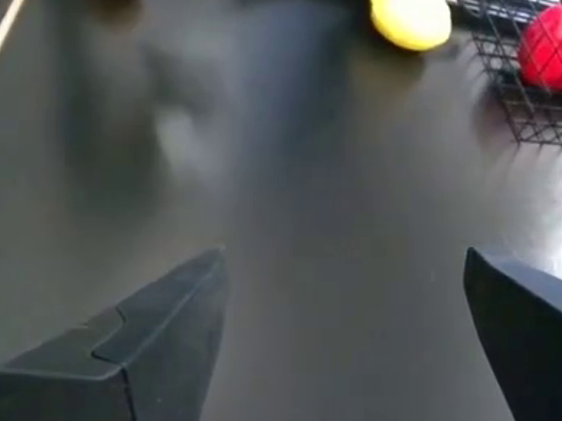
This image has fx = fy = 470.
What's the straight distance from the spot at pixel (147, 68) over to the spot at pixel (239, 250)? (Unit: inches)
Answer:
About 7.0 inches
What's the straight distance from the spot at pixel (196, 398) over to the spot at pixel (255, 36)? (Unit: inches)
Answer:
About 16.0 inches
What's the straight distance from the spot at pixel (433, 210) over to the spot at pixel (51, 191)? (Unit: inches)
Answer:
About 11.1 inches
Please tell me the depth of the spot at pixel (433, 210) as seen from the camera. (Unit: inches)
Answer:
About 14.9 inches
